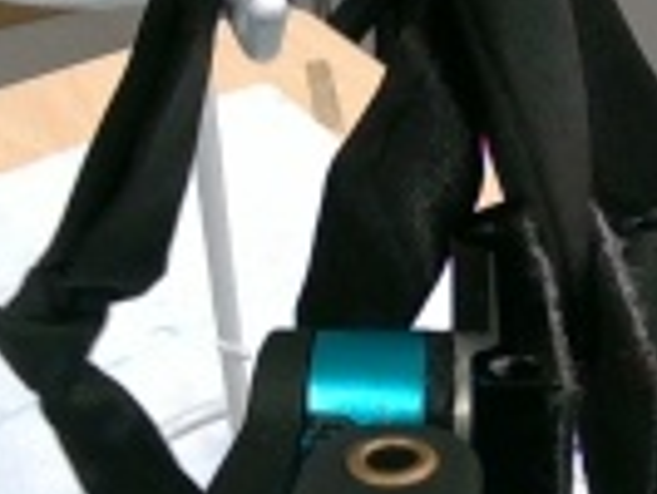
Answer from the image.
how far away is point x=417, y=442 from the camera in this shot
Report lengths in inches. Leave out the unit.
=> 2.9
If I'm looking through this camera, how far away is the strap near x=491, y=32? Report lengths in inches. Leave out the unit.
=> 3.9
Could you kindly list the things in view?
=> Black fabric-like strips, teal cylinder, black mechanical parts, copper-coloured ring, pale rod or cable, white surface, wood-coloured surface
How far from the camera would you say point x=269, y=86 is? Report lengths in inches. Leave out the unit.
=> 20.6
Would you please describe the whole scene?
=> Several lengths of black, fabric-like material hang and fold across the view, over a white surface with a light wood-coloured area behind it. At the bottom is a black mechanical part with a shiny teal cylinder and a copper-coloured ring. A thin pale rod or cable runs down between the dark pieces.
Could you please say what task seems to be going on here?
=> Possibly handling black fabric strips
